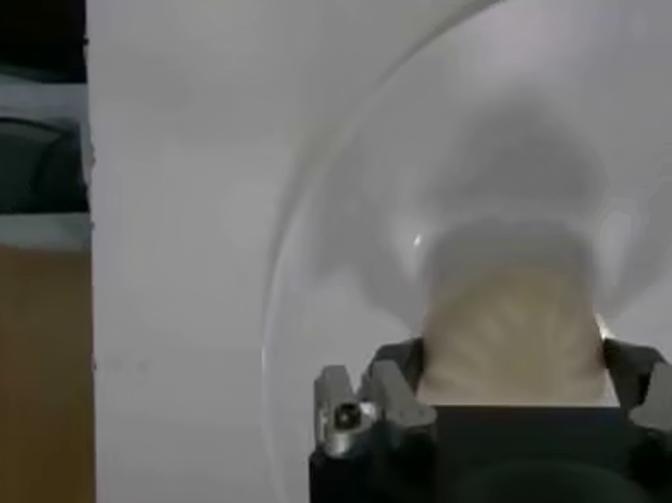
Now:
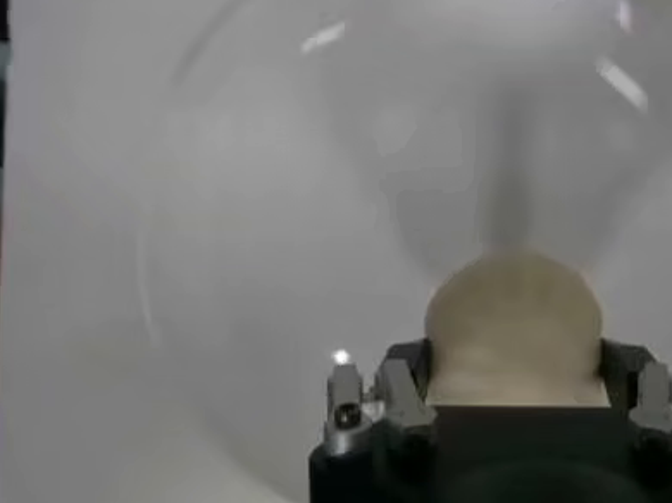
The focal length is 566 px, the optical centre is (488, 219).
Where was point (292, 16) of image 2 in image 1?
[433, 96]
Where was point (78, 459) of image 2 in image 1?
out of view
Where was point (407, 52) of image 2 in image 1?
[576, 131]
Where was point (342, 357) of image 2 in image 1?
out of view
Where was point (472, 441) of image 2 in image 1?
on the gripper
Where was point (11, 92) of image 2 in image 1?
[97, 207]
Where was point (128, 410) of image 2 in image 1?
out of view
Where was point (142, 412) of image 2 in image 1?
out of view
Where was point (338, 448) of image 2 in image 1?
on the gripper
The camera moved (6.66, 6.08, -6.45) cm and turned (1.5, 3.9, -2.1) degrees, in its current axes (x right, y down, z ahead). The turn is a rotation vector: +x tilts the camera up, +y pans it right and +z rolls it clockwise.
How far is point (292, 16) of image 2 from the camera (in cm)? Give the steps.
Same point in image 1: (433, 96)
Lens distortion: small
Without the rotation = (433, 96) rotated by (-1.5, -3.9, 2.1) degrees = (399, 108)
Disparity in x = 399 - 292 = 107 px
Pixels from centre = 399 - 488 = -89 px
Depth = (focal length × move right - pixels from centre × move ahead) / disparity = (566 × 6.66 - (-89) × (-6.45)) / 107 = (3769.56 - 574.05) / 107 = 3195.51 / 107 = 29.9 cm
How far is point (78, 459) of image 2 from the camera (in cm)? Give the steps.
Same point in image 1: out of view, so can't triangulate
Estimated depth ≈ 29.1 cm
